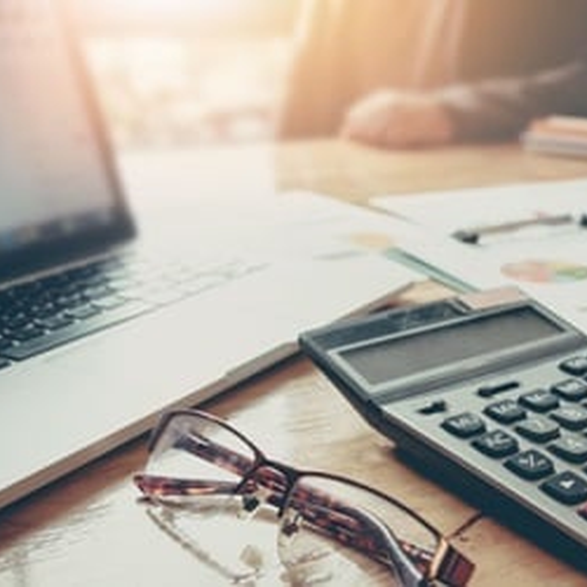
<question>I want to know how far the document on desk at <531, 240> is from the calculator display screen at <447, 343>. (Unit: centimetres) Format: JSON</question>
<answer>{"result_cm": 26.4}</answer>
<question>Looking at this photo, what's the depth of the calculator keypad at <559, 440> (centimetres)? Format: JSON</question>
<answer>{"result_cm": 58.3}</answer>
<question>depth from camera for the calculator
(Unit: centimetres) Format: JSON</question>
<answer>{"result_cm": 59.9}</answer>
